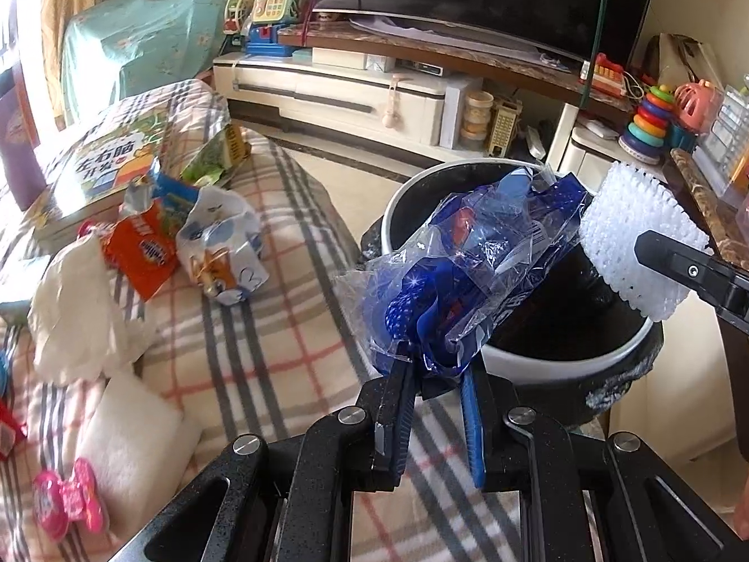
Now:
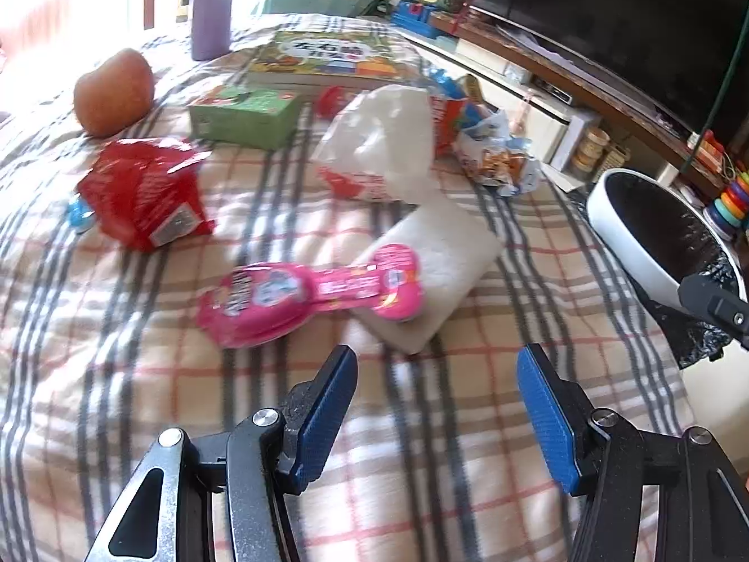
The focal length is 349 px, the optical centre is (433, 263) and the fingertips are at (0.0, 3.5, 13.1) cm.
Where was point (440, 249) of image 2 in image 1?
[120, 446]
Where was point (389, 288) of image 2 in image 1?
[86, 503]
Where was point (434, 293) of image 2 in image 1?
[122, 500]
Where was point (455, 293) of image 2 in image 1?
[138, 496]
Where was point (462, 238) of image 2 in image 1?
[139, 423]
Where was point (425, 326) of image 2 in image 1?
[125, 533]
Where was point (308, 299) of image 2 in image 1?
[60, 511]
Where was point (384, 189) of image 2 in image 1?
[85, 376]
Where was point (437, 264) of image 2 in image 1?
[121, 465]
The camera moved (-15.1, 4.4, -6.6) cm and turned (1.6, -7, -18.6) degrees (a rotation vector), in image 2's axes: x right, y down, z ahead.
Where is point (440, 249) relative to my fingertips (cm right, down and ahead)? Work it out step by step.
Same point in image 1: (120, 446)
Lens distortion: too large to triangulate
Depth by eye ≈ 17.1 cm
Right of the camera = (x - centre x) × depth / focal length = (440 - 433) × 17.1 / 349 = 0.3 cm
Down from the camera = (y - centre y) × depth / focal length = (249 - 263) × 17.1 / 349 = -0.7 cm
Offset = (right, down, depth) - fingertips = (0.3, -0.7, 17.1) - (0.0, 3.5, 13.1) = (0.3, -4.2, 4.0) cm
Would closing now pinch that exact spot? no
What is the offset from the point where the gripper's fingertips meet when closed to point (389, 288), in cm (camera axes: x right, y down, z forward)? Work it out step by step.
Same point in image 1: (86, 503)
Lens distortion: too large to triangulate
Depth by eye ≈ 14.3 cm
Right of the camera = (x - centre x) × depth / focal length = (389 - 433) × 14.3 / 349 = -1.8 cm
Down from the camera = (y - centre y) × depth / focal length = (288 - 263) × 14.3 / 349 = 1.0 cm
Offset = (right, down, depth) - fingertips = (-1.8, 1.0, 14.3) - (0.0, 3.5, 13.1) = (-1.8, -2.5, 1.2) cm
Would closing now pinch that exact spot? no
